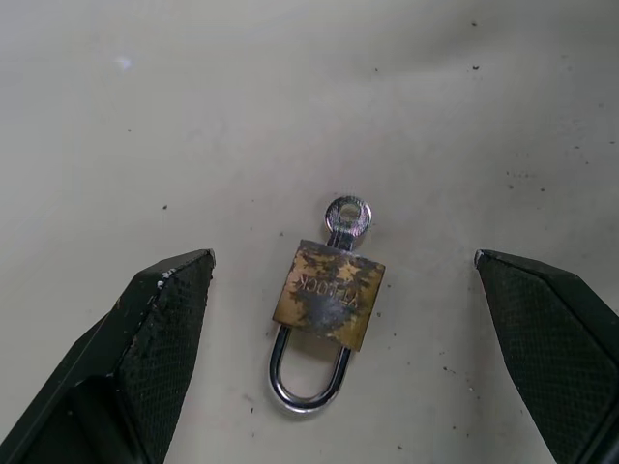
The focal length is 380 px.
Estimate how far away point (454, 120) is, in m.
0.117
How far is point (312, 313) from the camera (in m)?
0.094
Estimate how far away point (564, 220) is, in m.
0.106
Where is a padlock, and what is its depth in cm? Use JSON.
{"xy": [332, 285], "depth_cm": 9.5}
